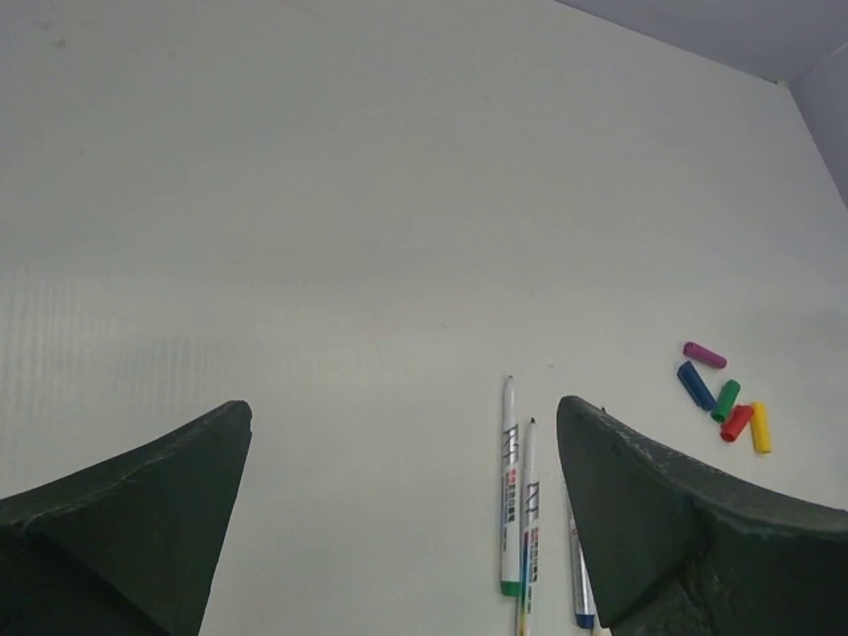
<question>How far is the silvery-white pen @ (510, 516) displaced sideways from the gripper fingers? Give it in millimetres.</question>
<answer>right: 56</answer>
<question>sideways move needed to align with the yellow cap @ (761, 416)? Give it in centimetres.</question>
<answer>right: 28.9</answer>
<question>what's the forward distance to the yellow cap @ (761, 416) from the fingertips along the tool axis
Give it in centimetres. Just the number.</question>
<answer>14.8</answer>
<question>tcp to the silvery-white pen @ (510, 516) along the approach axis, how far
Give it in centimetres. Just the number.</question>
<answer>3.8</answer>
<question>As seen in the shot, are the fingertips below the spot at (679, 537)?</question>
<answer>no</answer>
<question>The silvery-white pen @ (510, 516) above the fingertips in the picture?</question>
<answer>no</answer>
